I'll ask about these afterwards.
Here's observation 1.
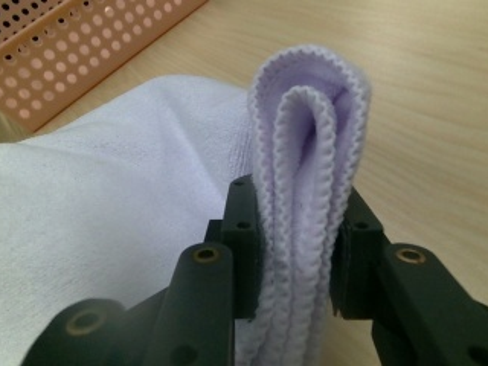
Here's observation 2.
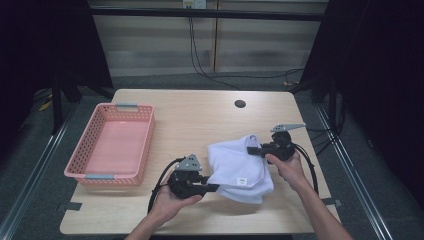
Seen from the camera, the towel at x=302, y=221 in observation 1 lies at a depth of 3.3 inches.
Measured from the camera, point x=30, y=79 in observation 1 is 13.5 inches away.
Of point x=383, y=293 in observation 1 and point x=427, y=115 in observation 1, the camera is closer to point x=383, y=293 in observation 1.
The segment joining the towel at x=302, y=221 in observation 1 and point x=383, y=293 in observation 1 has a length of 1.0 inches.
